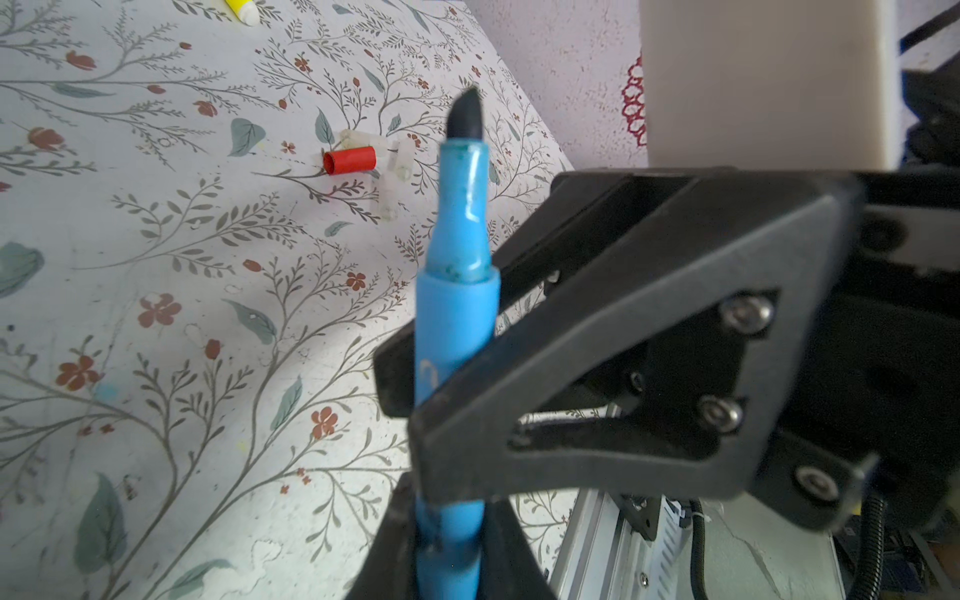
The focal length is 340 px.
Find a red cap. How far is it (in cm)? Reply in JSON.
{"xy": [358, 159], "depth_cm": 25.7}
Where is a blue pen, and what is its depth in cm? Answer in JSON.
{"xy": [451, 259], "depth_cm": 5.6}
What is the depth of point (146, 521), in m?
0.137
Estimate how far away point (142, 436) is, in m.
0.145
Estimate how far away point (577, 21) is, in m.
0.494
